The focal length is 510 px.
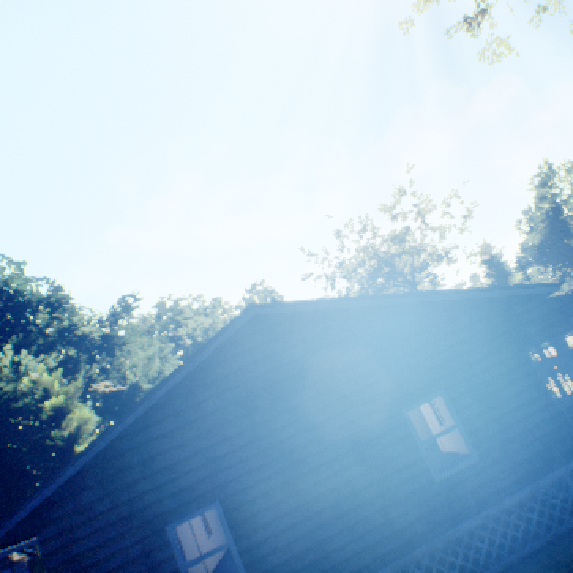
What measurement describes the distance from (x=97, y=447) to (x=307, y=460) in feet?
12.8

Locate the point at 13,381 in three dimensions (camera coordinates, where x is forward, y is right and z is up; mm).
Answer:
(40621, -19640, -7010)

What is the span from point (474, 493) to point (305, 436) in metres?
3.61

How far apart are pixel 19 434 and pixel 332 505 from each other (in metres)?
39.3

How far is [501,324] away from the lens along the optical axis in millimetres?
10773

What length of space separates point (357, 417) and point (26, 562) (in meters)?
32.9

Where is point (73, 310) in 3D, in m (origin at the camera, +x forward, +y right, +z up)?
(51.63, -19.75, -2.30)

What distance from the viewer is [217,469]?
10173 mm

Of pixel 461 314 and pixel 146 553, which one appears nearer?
pixel 146 553

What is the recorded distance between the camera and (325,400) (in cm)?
1047

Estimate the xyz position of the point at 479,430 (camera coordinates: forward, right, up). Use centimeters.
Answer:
(1016, 408, -303)

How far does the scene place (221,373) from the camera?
10.7 m

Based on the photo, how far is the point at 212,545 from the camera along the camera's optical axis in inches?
825

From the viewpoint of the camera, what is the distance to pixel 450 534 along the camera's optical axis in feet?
31.3

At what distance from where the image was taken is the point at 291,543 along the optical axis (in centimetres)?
974

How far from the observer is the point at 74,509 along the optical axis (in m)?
10.1

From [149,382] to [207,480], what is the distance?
3802 cm

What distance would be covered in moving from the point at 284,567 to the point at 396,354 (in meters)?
4.61

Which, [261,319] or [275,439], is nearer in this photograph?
[275,439]

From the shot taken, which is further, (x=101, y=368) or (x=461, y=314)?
(x=101, y=368)

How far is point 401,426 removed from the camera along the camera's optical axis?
1025 centimetres
